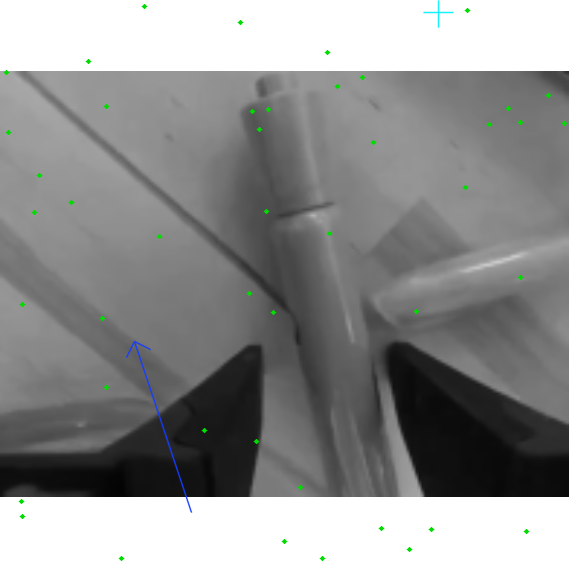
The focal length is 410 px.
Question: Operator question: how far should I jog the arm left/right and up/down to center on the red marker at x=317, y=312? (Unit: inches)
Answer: 0.2 inches left; 0.8 inches up.

